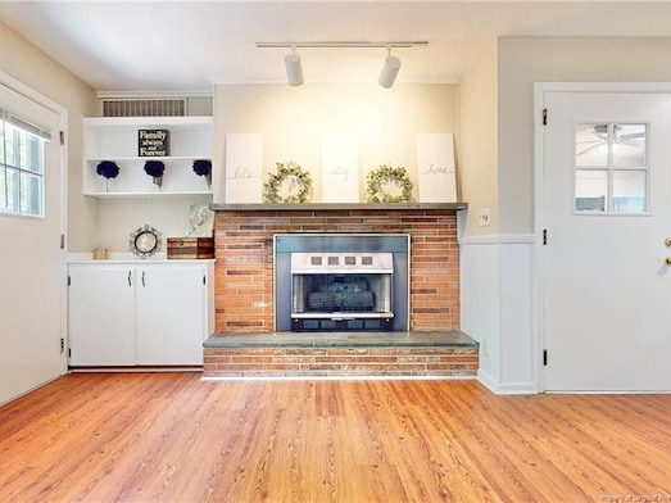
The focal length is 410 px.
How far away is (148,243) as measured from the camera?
3678 mm

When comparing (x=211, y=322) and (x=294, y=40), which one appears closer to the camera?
(x=294, y=40)

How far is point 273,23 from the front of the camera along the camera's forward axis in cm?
259

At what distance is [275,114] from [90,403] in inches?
101

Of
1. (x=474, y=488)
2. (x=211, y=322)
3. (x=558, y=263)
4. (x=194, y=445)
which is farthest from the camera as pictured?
(x=211, y=322)

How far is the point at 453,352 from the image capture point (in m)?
3.13

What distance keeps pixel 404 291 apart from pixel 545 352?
1.15 metres

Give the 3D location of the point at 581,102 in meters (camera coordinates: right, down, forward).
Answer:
(1.64, -1.00, 2.79)

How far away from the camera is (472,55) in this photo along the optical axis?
3.11 metres

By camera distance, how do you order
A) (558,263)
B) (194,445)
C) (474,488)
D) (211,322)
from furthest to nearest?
(211,322)
(558,263)
(194,445)
(474,488)

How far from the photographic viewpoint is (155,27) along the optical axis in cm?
261

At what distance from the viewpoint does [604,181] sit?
2.80 meters

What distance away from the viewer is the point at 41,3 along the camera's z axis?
234 centimetres

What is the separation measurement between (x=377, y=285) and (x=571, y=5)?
2309 mm

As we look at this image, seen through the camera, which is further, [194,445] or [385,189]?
[385,189]

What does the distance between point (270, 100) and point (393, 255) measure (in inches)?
66.7

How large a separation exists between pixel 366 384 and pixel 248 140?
7.19 feet

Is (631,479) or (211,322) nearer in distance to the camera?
(631,479)

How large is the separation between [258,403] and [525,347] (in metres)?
1.80

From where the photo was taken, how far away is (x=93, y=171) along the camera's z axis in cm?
357

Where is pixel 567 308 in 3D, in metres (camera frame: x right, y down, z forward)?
(1.56, 0.38, 2.80)

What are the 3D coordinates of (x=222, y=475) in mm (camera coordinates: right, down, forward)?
(-485, 959, 1758)

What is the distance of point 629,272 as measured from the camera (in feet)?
9.17
